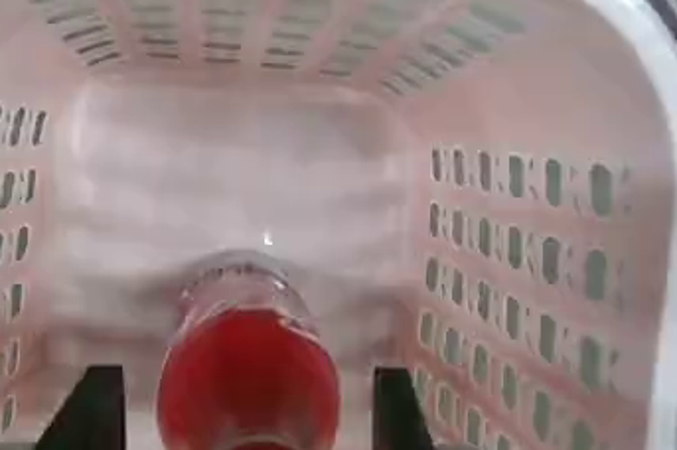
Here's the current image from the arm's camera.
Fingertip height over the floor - 16.9 centimetres
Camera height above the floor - 32.2 centimetres
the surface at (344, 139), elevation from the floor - 0.0 centimetres
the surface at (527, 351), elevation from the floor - 11.0 centimetres
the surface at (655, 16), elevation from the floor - 17.5 centimetres
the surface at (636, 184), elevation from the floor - 16.0 centimetres
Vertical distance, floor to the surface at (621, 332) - 15.5 centimetres
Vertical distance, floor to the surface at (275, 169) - 0.0 centimetres
